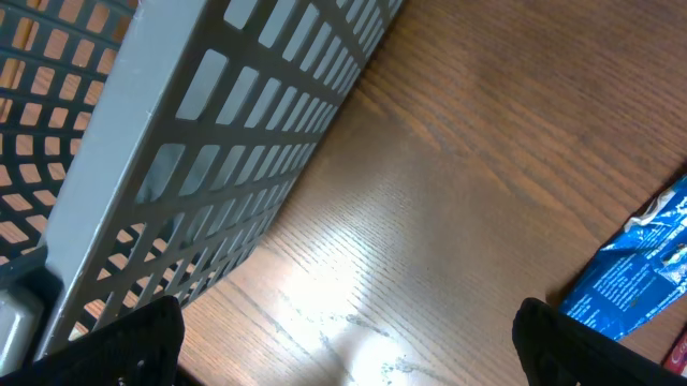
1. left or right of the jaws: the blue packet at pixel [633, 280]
The side of the gripper that the blue packet at pixel [633, 280] is on is the right.
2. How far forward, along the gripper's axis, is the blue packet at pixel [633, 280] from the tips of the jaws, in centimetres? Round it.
In the pointing direction, the distance still to close between the jaws and the blue packet at pixel [633, 280] is 15 centimetres.
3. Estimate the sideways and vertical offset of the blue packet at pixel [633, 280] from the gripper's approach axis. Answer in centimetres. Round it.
To line the gripper up with the blue packet at pixel [633, 280] in its own frame, it should move 23 centimetres right and 11 centimetres down.
